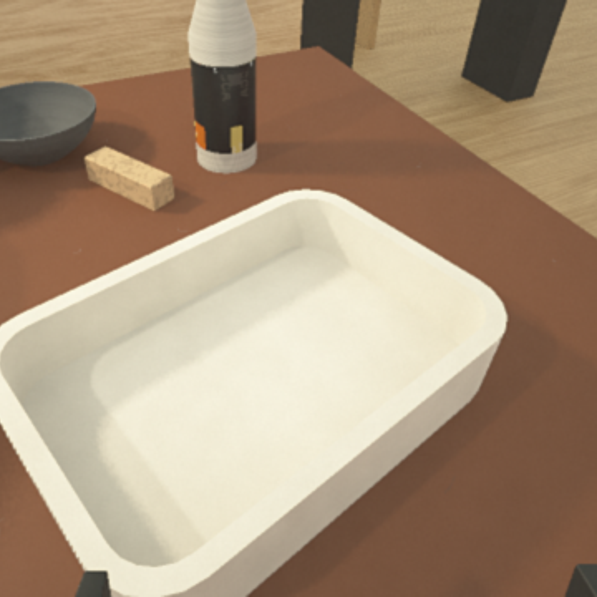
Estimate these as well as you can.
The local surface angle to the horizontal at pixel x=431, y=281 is 90°.
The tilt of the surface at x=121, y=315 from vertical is 0°.
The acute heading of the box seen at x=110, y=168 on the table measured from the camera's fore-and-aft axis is 59°.
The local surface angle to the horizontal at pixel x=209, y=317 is 0°.
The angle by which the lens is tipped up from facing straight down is 47°.
